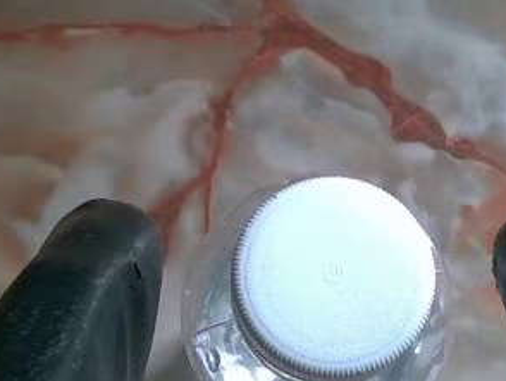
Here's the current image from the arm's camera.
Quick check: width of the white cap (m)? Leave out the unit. 0.029
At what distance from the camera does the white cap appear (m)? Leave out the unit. 0.096
